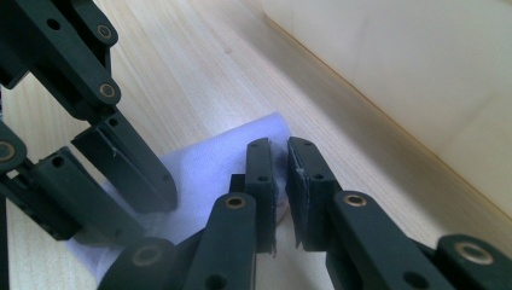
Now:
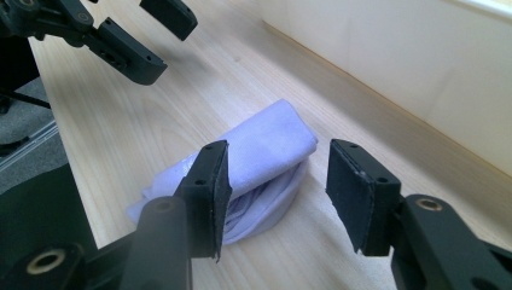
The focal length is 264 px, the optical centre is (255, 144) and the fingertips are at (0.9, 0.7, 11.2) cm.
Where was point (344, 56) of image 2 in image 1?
[351, 63]
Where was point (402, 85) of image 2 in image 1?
[417, 106]
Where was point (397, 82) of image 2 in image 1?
[411, 103]
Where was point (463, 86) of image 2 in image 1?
[501, 117]
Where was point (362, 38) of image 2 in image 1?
[377, 43]
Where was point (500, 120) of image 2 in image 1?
out of view
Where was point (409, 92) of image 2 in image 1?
[425, 116]
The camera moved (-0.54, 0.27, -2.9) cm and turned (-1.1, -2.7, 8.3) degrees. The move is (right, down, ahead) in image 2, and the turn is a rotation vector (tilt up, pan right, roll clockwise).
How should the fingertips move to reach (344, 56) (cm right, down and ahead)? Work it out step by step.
In image 1: (351, 63)
Lens distortion: small
Without the rotation = (351, 63) rotated by (1.1, 2.7, -8.3) degrees = (352, 42)
Shift in y = 42 - 56 = -14 px
Pixels from centre = 42 - 144 = -102 px
Depth = (focal length * move down - pixels from centre * move ahead) / shift = (264 * 0.27 - (-102) * (-2.9)) / (-14) = (71.28 - 295.8) / (-14) = -224.52 / (-14) = 16.0 cm
Right of the camera = (x - centre x) * depth / focal length = (344 - 255) * 16.0 / 264 = 5.4 cm
Down from the camera = (y - centre y) * depth / focal length = (56 - 144) * 16.0 / 264 = -5.3 cm
Offset = (right, down, depth) - fingertips = (5.4, -5.3, 16.0) - (0.9, 0.7, 11.2) = (4.5, -6.0, 4.8) cm
Between the fingers? no
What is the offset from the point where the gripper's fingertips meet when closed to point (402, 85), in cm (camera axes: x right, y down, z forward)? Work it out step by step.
In image 1: (417, 106)
Lens distortion: small
Without the rotation = (417, 106) rotated by (1.1, 2.7, -8.3) degrees = (427, 75)
Shift in x = 427 - 402 = 25 px
Pixels from centre = 427 - 255 = 172 px
Depth = (focal length * move right - pixels from centre * move ahead) / shift = (264 * (-0.54) - 172 * (-2.9)) / 25 = (-142.56 - (-498.8)) / 25 = 356.24 / 25 = 14.2 cm
Right of the camera = (x - centre x) * depth / focal length = (402 - 255) * 14.2 / 264 = 7.9 cm
Down from the camera = (y - centre y) * depth / focal length = (85 - 144) * 14.2 / 264 = -3.2 cm
Offset = (right, down, depth) - fingertips = (7.9, -3.2, 14.2) - (0.9, 0.7, 11.2) = (7.0, -3.9, 3.0) cm
Between the fingers? no
